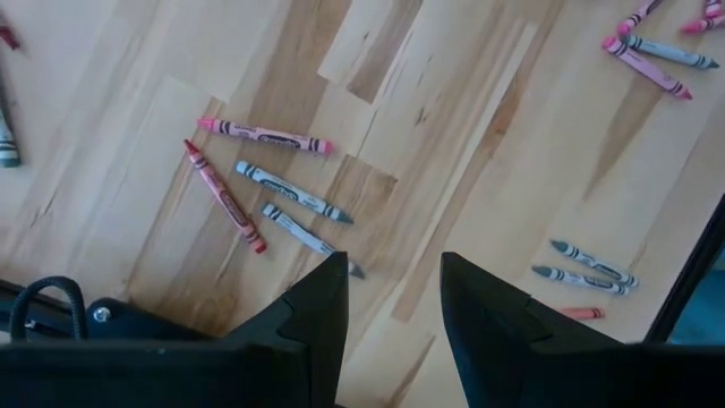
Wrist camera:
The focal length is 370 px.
If the items were numbered upward starting from the bottom of the picture, which of the reddish-pink crayon @ (x=222, y=126) or the grey-white crayon @ (x=273, y=213) gets the larger number?
the reddish-pink crayon
Relative to the reddish-pink crayon @ (x=222, y=126), is steering to the left a move away from or toward it?
toward
Which way should the camera pan to push the red crayon @ (x=215, y=183) out of the frame as quickly as possible: left or right?
right
